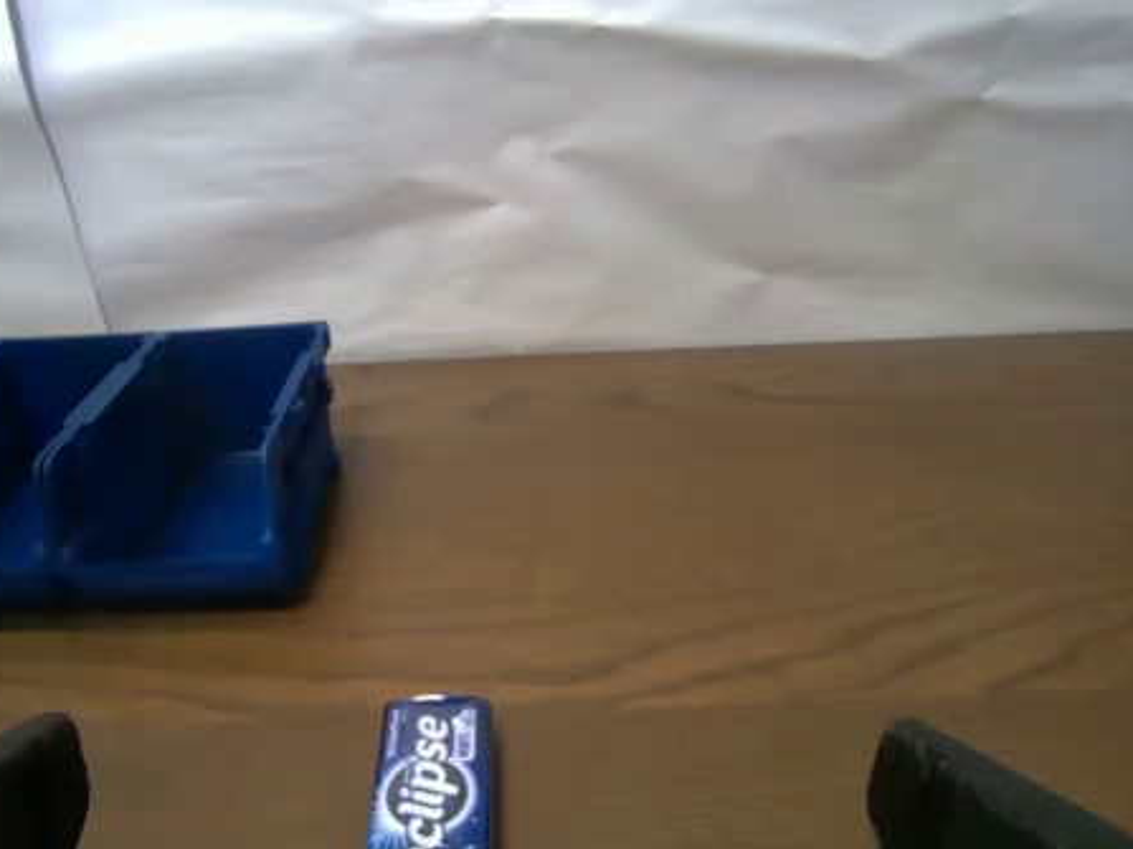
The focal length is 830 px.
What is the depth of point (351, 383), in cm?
58.8
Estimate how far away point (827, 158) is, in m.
0.528
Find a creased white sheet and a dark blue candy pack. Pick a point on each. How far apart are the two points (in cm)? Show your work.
Creased white sheet: pixel (470, 176), depth ≈ 53.5 cm
Dark blue candy pack: pixel (429, 847), depth ≈ 24.3 cm
Difference in the image plane ≈ 29.9 cm
Depth difference = 53.5 − 24.3 = 29.2 cm
Distance = √(difference in the image plane² + depth difference²) = √(29.9² + 29.2²) = 41.8 cm
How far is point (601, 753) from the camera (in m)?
0.301
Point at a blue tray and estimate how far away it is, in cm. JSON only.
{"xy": [87, 467], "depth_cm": 36.8}
